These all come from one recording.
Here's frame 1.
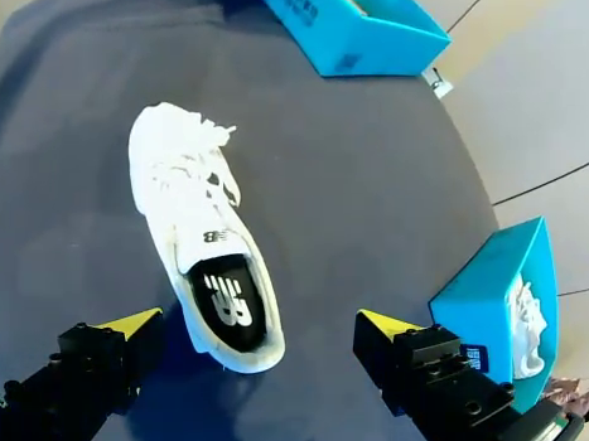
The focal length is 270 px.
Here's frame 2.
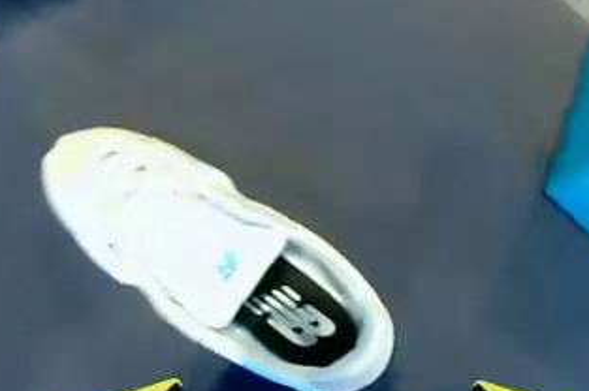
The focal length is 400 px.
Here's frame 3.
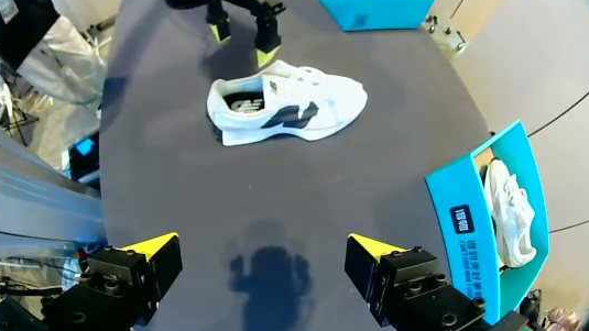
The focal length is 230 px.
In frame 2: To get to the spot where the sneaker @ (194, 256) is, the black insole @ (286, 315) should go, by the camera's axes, 4.5 centimeters left, 4.0 centimeters up and 5.2 centimeters back.
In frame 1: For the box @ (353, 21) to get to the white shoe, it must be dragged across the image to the left.
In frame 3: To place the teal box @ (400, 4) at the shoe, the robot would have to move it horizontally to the left in the image.
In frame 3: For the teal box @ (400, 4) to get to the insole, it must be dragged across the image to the left.
